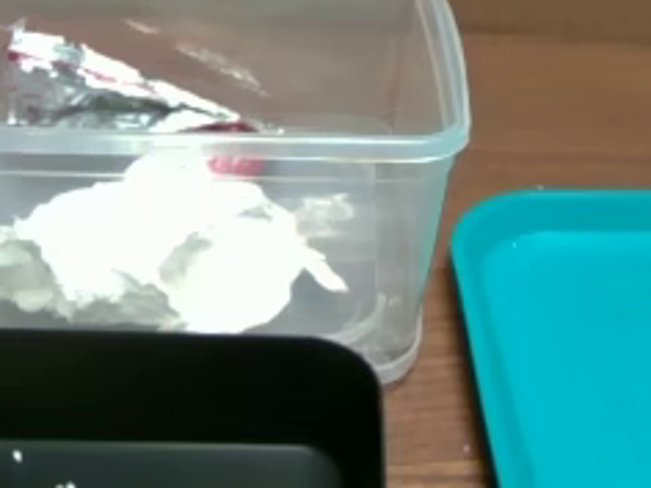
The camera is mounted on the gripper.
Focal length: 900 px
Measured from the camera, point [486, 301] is 37 centimetres away.
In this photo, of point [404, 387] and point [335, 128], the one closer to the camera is point [404, 387].
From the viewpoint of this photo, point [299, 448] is 31 centimetres away.
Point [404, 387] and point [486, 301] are 6 centimetres apart.
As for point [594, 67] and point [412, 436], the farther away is point [594, 67].
